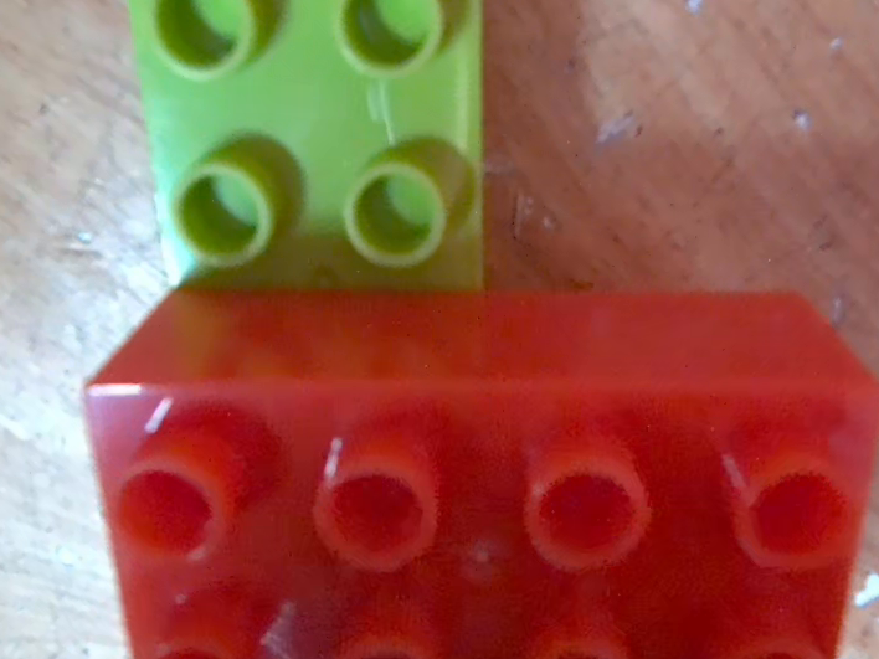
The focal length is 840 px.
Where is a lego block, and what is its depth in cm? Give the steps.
Location: (301, 20)
Edge pixels: (143, 103), (481, 103)
Apparent size = 481 - 143 = 338 px
True size ≈ 3.3 cm
Distance = focal length × true size / apparent size = 840 × 3.3 / 338 = 8.2 cm
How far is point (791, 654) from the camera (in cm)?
7.3
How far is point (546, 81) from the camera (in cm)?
9.5
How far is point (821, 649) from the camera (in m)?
0.074
